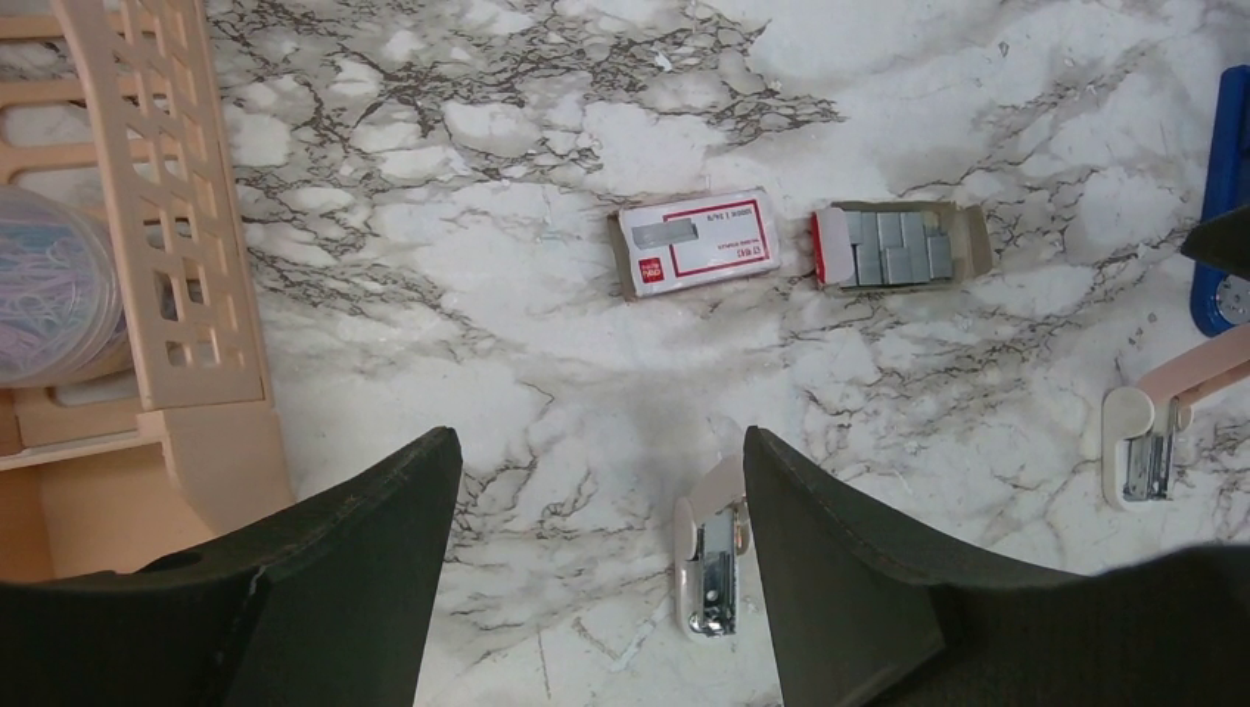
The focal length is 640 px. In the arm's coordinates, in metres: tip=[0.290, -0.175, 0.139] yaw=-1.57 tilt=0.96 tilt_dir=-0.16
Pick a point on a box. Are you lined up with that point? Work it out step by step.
Box: at (696, 242)
Spot straight below the gripper: (546, 425)
Offset right in the image ≈ 0.061 m
Offset up in the image ≈ 0.077 m
Image right, in the arm's axes = (cos(yaw), sin(yaw)) = (cos(-1.57), sin(-1.57)) = (0.001, -1.000)
Image up, in the arm's axes = (-sin(yaw), cos(yaw)) = (1.000, 0.001)
Move = offset right × image right + offset up × image up = 0.061 × (0.001, -1.000) + 0.077 × (1.000, 0.001) = (0.077, -0.061) m
Target = tip + move = (0.290, -0.175) + (0.077, -0.061) = (0.367, -0.236) m
Distance to move = √(0.077² + (-0.061)²) = 0.098 m
Lined up (within 0.02 m)? 0.098 ≥ 0.02, so no
